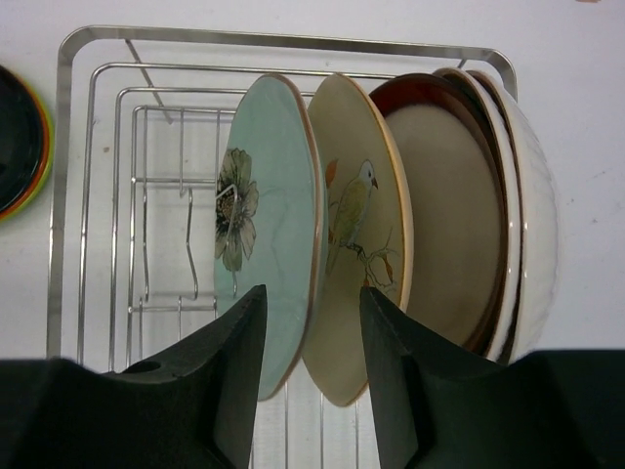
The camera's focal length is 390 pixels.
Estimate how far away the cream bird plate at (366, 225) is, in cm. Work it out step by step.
Physical size ≈ 16.1 cm
Edges: (355, 401), (362, 90)
Apparent size = √((362 − 355)² + (401 − 90)²) = 311 px
Distance from the camera = focal length × physical size / apparent size = 390 × 16.1 / 311 = 20.2 cm
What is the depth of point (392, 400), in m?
0.086
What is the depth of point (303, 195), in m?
0.172
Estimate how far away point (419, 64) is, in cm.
38.3
